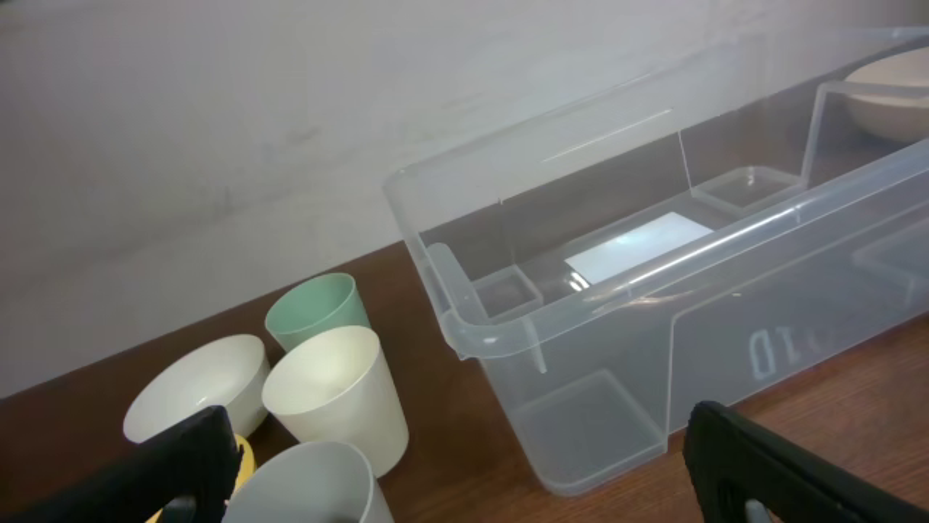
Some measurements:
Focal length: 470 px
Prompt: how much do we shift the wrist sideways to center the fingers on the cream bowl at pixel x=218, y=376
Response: That's 23.3 cm to the left.

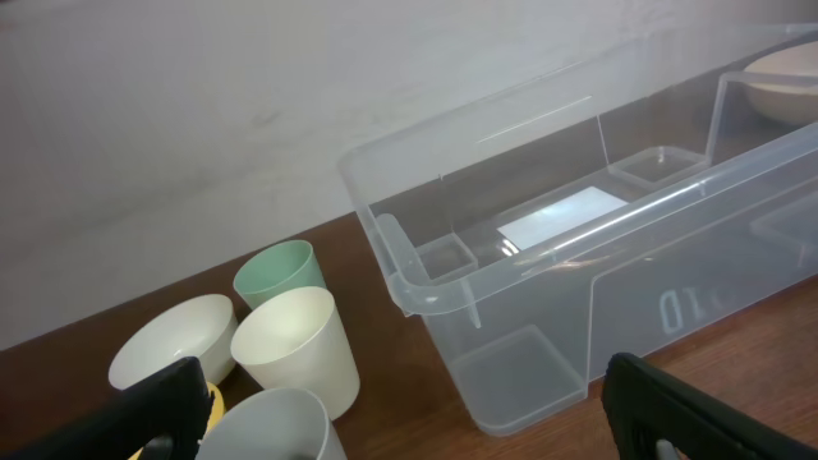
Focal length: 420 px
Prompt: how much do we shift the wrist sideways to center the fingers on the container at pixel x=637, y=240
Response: That's 11.6 cm to the right.

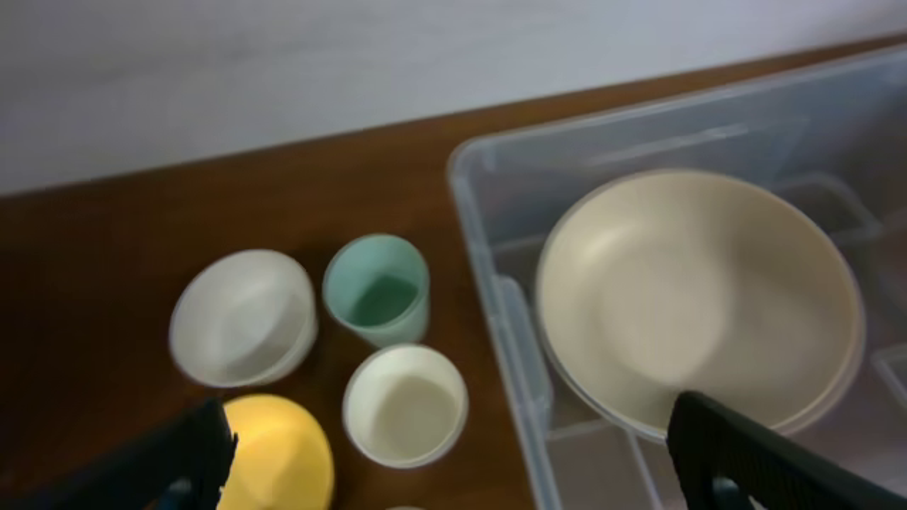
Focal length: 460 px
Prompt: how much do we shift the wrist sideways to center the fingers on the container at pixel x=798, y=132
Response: That's 28.6 cm to the right.

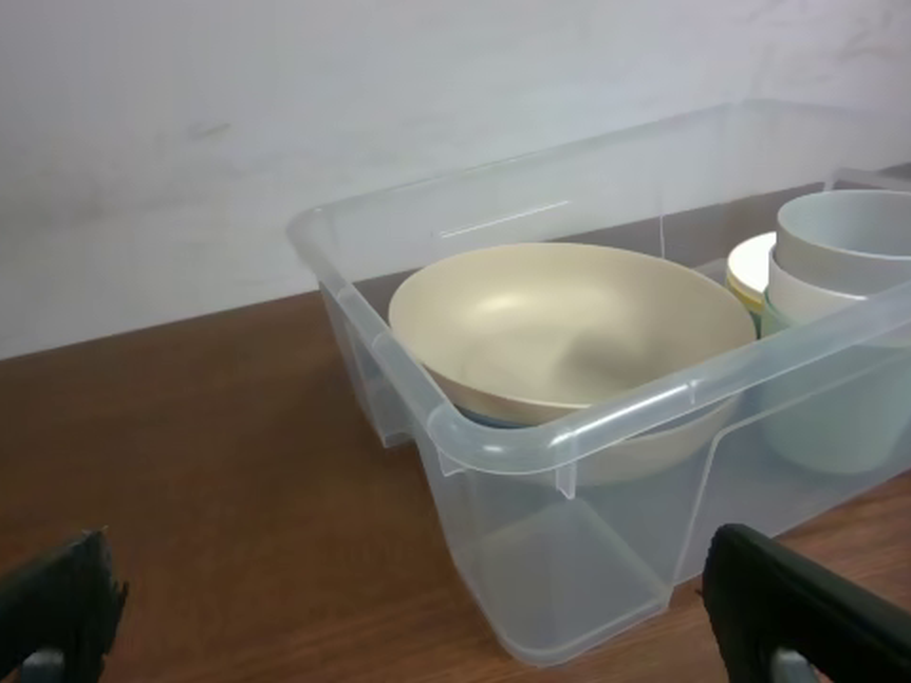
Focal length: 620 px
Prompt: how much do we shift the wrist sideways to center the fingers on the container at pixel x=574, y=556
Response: That's 5.6 cm to the right.

